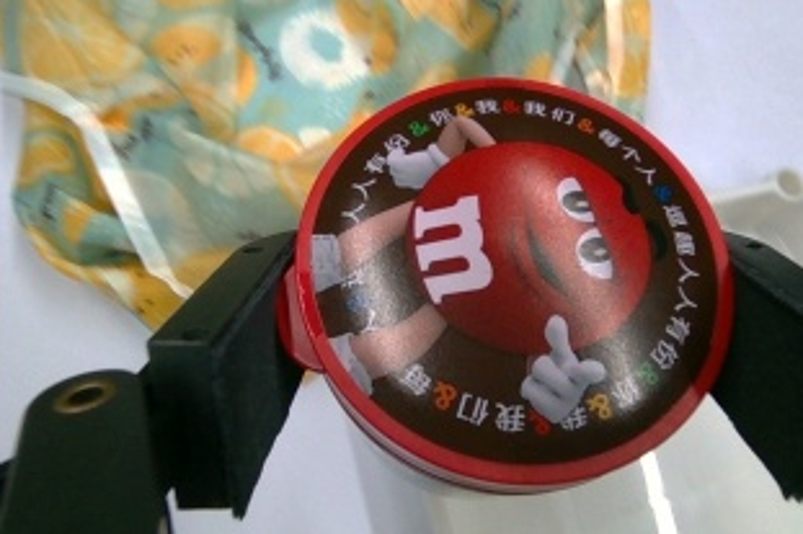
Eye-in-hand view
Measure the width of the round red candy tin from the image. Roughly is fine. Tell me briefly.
The round red candy tin is approximately 6 cm in width.
